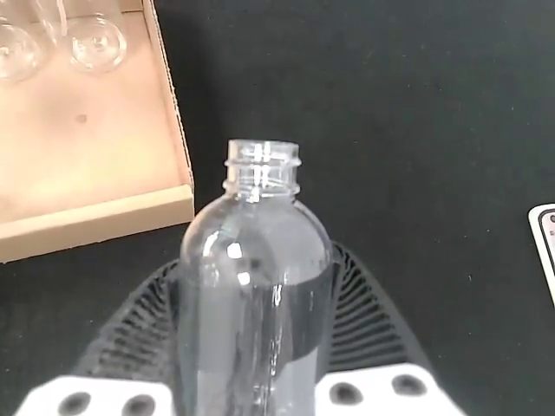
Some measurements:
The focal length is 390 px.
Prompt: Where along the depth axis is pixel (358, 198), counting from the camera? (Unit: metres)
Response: Roughly 0.25 m

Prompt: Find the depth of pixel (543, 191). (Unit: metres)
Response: Roughly 0.27 m

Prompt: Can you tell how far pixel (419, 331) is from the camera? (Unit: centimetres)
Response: Roughly 24 cm

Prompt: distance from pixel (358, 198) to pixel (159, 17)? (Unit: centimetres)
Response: Roughly 17 cm

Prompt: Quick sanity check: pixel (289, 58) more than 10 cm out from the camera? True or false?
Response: True

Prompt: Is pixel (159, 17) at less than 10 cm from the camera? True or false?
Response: False

